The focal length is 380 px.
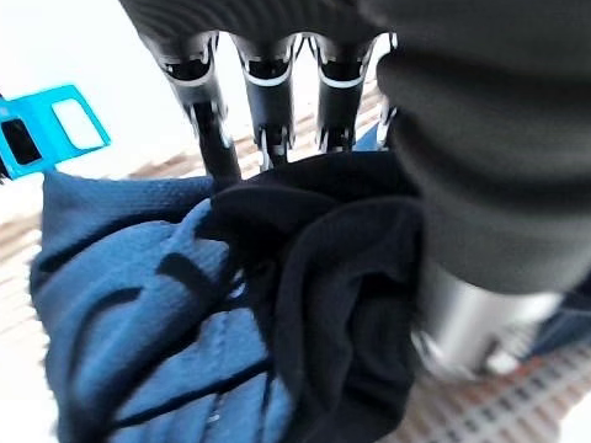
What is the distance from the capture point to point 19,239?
15.1 centimetres

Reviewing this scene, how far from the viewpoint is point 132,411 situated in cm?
7.3

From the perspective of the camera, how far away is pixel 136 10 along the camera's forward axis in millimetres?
79

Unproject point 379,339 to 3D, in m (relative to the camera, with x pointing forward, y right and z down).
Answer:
(0.088, 0.020, 0.028)

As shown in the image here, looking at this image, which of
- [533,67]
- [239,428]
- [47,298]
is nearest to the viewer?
[533,67]

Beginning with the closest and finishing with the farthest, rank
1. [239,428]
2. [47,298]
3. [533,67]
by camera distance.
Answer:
[533,67]
[239,428]
[47,298]

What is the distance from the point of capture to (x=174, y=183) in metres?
0.114

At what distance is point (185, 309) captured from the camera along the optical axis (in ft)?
0.274

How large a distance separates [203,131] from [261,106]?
2.3 centimetres

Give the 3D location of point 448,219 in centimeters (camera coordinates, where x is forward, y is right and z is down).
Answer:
(6.2, 2.4, 0.0)

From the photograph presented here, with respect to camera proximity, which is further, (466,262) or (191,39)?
(191,39)

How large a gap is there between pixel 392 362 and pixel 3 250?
5.92 inches

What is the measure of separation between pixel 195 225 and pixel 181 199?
0.019 m

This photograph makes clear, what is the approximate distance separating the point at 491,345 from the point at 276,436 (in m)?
0.048

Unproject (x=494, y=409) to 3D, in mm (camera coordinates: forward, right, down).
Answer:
(107, 57, 54)

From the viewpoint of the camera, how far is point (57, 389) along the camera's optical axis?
79 mm

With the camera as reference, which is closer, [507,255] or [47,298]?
[507,255]

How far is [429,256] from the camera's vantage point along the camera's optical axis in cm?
7.3

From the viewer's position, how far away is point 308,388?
0.263 feet

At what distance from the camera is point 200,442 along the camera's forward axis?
0.070m

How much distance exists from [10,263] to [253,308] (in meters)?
0.114

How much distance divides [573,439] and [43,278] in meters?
0.150

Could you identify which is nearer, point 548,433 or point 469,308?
point 469,308
